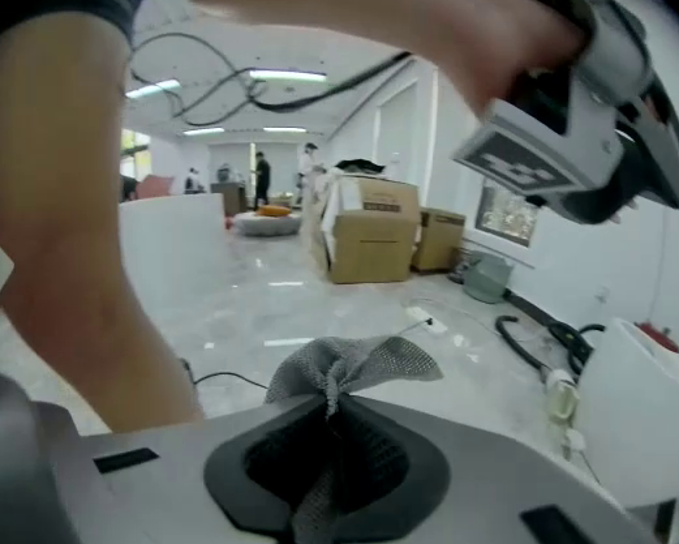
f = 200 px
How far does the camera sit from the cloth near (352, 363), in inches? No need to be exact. 4 in, roughly.
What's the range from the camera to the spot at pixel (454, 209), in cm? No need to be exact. 217 cm or so.
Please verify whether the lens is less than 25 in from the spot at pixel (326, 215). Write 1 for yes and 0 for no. 0
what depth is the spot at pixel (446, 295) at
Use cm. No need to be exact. Depth: 136 cm.
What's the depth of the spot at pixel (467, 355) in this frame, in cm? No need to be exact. It's about 77 cm away.
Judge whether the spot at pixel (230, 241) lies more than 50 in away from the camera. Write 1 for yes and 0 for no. 1
